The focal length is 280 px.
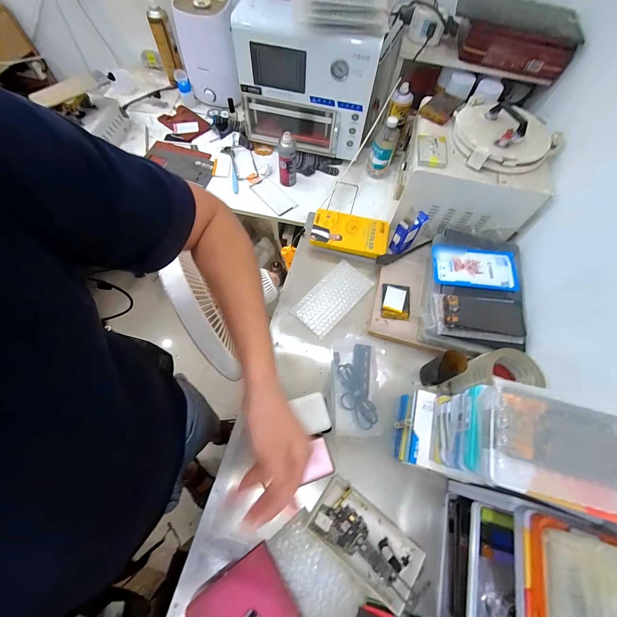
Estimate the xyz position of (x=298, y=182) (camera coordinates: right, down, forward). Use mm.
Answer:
(-32, -405, 912)

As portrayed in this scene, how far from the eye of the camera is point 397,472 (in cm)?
69.9

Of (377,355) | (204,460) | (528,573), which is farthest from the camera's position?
(204,460)

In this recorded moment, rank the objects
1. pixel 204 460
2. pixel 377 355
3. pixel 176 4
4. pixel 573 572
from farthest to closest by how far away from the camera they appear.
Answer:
1. pixel 204 460
2. pixel 176 4
3. pixel 377 355
4. pixel 573 572

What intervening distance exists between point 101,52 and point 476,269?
1562mm

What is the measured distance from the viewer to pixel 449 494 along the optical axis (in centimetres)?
51.7

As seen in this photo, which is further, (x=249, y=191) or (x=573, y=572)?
(x=249, y=191)

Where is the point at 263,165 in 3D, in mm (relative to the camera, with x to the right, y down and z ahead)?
(-141, -450, 898)

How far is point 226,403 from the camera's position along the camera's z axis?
1305 mm

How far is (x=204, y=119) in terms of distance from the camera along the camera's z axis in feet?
3.227

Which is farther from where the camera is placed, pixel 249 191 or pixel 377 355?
pixel 249 191

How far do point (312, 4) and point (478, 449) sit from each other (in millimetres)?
866

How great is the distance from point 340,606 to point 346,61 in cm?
108.3

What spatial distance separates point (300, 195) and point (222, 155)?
0.292 meters

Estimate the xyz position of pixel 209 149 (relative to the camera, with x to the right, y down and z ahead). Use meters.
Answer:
(-0.326, -0.521, 0.935)

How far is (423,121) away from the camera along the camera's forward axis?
0.690 m

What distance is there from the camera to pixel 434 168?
61.0 centimetres

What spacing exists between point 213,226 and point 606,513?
0.497m

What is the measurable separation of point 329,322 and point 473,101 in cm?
60.8

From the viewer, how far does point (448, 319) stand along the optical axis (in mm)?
562

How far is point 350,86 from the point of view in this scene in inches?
28.41

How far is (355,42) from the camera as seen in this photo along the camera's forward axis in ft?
2.115

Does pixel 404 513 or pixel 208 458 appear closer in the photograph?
pixel 404 513
